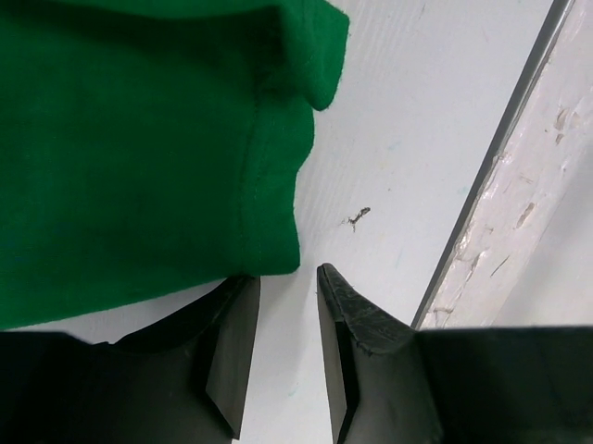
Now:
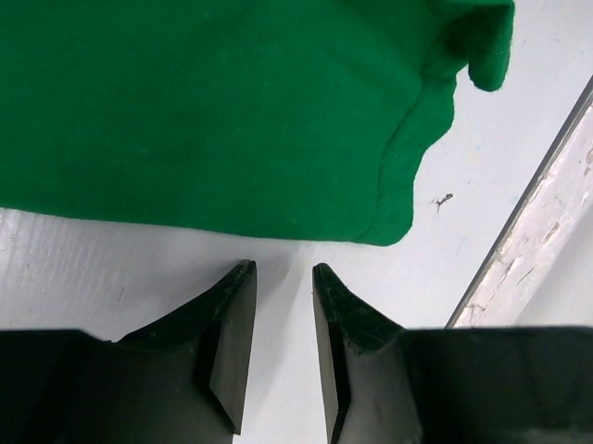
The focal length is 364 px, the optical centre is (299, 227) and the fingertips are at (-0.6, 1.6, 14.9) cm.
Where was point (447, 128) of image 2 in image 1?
[309, 146]
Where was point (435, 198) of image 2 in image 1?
[346, 217]
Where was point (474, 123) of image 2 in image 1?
[376, 122]
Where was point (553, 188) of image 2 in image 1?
[514, 168]
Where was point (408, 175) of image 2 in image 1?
[282, 205]
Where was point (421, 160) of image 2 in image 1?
[295, 185]
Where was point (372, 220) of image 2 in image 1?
[242, 265]
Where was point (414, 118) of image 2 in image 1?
[261, 145]
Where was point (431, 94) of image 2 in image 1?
[270, 114]
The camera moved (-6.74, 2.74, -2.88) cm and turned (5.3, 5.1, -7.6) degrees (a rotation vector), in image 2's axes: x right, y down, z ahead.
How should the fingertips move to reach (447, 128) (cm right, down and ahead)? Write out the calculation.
In image 1: (309, 146)
Lens distortion: small
Corrected for the turn = (309, 146) rotated by (-5.3, -5.1, 7.6) degrees = (285, 180)
Parallax in x = 285 − 447 = -162 px
Pixels from centre = 285 − 299 = -14 px
Depth = (focal length × move right − pixels from centre × move ahead) / parallax = (364 × (-6.74) − (-14) × (-2.88)) / (-162) = (-2453.36 − 40.32) / (-162) = -2493.68 / (-162) = 15.4 cm
Right of the camera = (x − centre x) × depth / focal length = (447 − 299) × 15.4 / 364 = 6.3 cm
Down from the camera = (y − centre y) × depth / focal length = (128 − 227) × 15.4 / 364 = -4.2 cm
Offset = (right, down, depth) − fingertips = (6.3, -4.2, 15.4) − (-0.6, 1.6, 14.9) = (6.9, -5.8, 0.5) cm
Between the fingers? no
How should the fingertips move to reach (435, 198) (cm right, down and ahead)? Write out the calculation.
In image 1: (346, 217)
Lens distortion: small
Corrected for the turn = (346, 217) rotated by (-5.3, -5.1, 7.6) degrees = (312, 255)
Parallax in x = 312 − 435 = -123 px
Pixels from centre = 312 − 299 = 13 px
Depth = (focal length × move right − pixels from centre × move ahead) / parallax = (364 × (-6.74) − 13 × (-2.88)) / (-123) = (-2453.36 − (-37.44)) / (-123) = -2415.92 / (-123) = 19.6 cm
Right of the camera = (x − centre x) × depth / focal length = (435 − 299) × 19.6 / 364 = 7.3 cm
Down from the camera = (y − centre y) × depth / focal length = (198 − 227) × 19.6 / 364 = -1.6 cm
Offset = (right, down, depth) − fingertips = (7.3, -1.6, 19.6) − (-0.6, 1.6, 14.9) = (7.9, -3.2, 4.7) cm
Between the fingers? no
